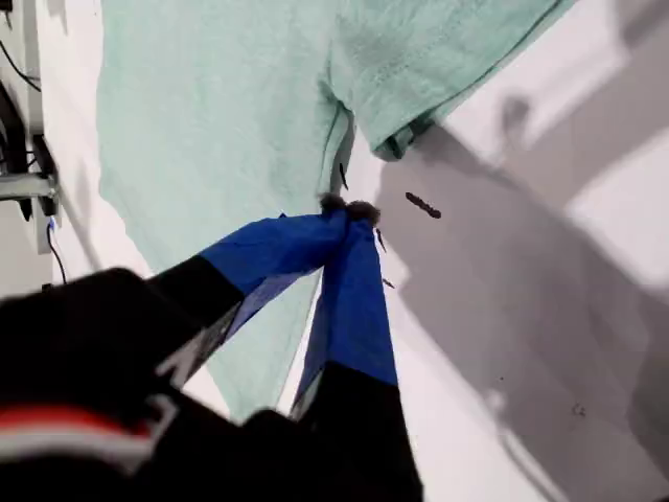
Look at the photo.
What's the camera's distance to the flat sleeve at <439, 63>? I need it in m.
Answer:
Roughly 0.166 metres from the viewpoint.
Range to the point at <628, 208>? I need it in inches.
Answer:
It's 5.4 inches away.
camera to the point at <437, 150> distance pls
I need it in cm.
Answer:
I'd estimate 17.6 centimetres.
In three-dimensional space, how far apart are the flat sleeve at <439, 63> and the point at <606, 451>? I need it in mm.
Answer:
About 130 millimetres.
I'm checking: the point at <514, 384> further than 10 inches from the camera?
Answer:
no
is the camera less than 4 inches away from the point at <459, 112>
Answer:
no
